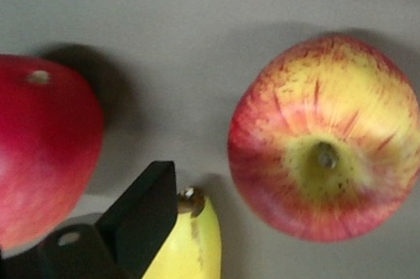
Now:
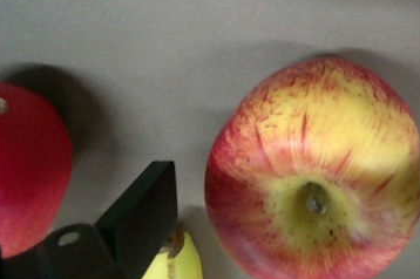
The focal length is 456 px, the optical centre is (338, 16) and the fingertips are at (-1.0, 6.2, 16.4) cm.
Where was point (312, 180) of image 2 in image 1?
[323, 140]
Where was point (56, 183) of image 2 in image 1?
[92, 148]
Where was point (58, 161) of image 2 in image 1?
[92, 128]
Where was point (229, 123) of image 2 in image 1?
[250, 90]
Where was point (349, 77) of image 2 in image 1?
[355, 51]
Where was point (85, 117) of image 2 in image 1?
[113, 92]
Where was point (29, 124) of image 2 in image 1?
[68, 95]
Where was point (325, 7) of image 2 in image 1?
out of view
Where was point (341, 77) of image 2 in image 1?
[349, 51]
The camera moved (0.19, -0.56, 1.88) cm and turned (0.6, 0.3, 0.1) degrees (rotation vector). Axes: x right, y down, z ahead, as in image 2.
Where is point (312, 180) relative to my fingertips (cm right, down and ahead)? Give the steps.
In image 1: (323, 140)
Lens distortion: small
Without the rotation = (323, 140) rotated by (-0.6, -0.3, -0.1) degrees = (321, 145)
Disparity in y = 145 − 180 = -35 px
Pixels from centre = 145 − 16 = 129 px
Depth = (focal length × move down − pixels from centre × move ahead) ÷ disparity = (456 × (-0.56) − 129 × 1.88) ÷ (-35) = (-255.36 − 242.52) ÷ (-35) = -497.88 ÷ (-35) = 14.2 cm
Right of the camera = (x − centre x) × depth ÷ focal length = (312 − 338) × 14.2 ÷ 456 = -0.8 cm
Down from the camera = (y − centre y) × depth ÷ focal length = (180 − 16) × 14.2 ÷ 456 = 5.1 cm
From the fingertips = (right, down, depth) − fingertips = (-0.8, 5.1, 14.2) − (-1.0, 6.2, 16.4) = (0.2, -1.1, -2.2) cm
If I closed now, would that point be between the fingertips? maybe
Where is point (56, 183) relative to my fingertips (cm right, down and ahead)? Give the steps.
In image 1: (92, 148)
Lens distortion: small
Without the rotation = (92, 148) rotated by (-0.6, -0.3, -0.1) degrees = (88, 154)
Disparity in x = 88 − 56 = 32 px
Pixels from centre = 88 − 338 = -250 px
Depth = (focal length × move right − pixels from centre × move ahead) ÷ disparity = (456 × 0.19 − (-250) × 1.88) ÷ 32 = (86.64 − (-470)) ÷ 32 = 556.64 ÷ 32 = 17.4 cm
Right of the camera = (x − centre x) × depth ÷ focal length = (56 − 338) × 17.4 ÷ 456 = -10.8 cm
Down from the camera = (y − centre y) × depth ÷ focal length = (183 − 16) × 17.4 ÷ 456 = 6.4 cm
From the fingertips = (right, down, depth) − fingertips = (-10.8, 6.4, 17.4) − (-1.0, 6.2, 16.4) = (-9.8, 0.2, 1.0) cm
If I closed now, would that point be between the fingertips? no
